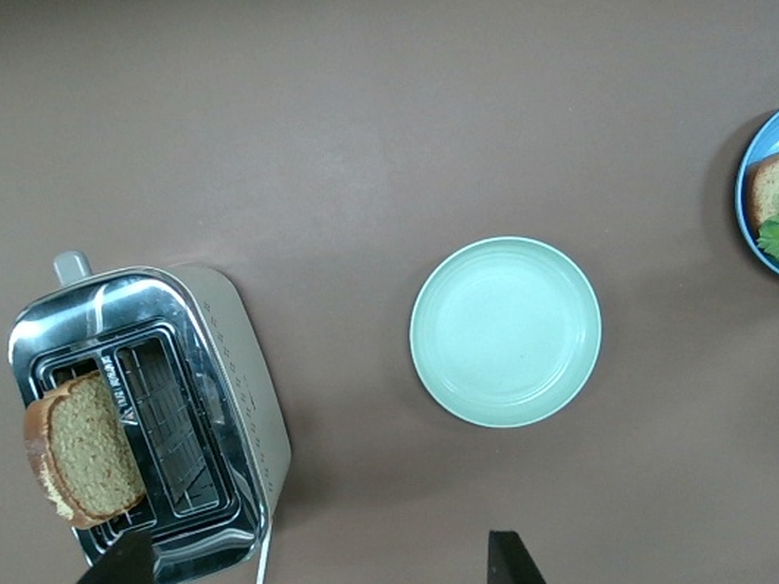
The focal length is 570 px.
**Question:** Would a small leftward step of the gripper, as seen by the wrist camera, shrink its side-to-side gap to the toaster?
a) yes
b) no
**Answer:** a)

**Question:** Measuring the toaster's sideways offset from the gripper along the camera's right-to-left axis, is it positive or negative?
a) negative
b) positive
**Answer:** b)

